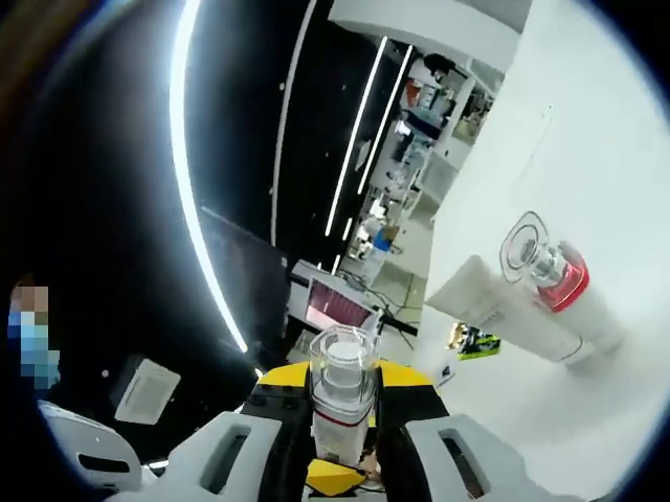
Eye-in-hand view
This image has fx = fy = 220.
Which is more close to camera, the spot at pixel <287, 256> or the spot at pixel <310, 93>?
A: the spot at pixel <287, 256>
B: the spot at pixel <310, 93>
A
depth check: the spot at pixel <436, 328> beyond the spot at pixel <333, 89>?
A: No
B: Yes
A
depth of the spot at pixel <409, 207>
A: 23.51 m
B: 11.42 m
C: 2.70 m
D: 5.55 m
C
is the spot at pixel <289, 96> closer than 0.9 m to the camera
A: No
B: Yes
A
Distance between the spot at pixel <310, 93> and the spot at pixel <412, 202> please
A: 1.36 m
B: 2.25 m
B
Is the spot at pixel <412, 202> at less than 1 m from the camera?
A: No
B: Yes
A
